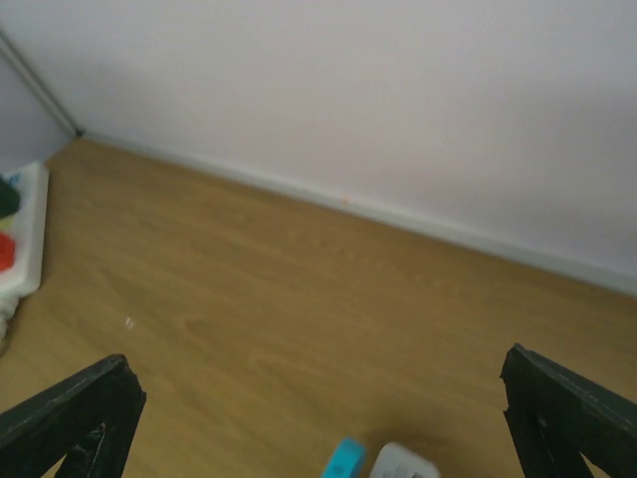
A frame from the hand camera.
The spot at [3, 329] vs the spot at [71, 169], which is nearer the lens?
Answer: the spot at [3, 329]
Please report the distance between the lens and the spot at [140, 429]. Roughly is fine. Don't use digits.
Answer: forty centimetres
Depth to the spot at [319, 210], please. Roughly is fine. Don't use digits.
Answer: fifty-four centimetres
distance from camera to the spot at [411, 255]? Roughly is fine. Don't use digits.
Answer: forty-seven centimetres
